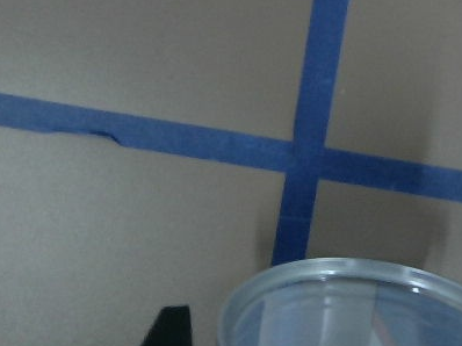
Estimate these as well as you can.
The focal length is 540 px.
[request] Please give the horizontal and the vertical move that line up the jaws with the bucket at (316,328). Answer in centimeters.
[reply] Left by 1.1 cm, down by 0.5 cm.
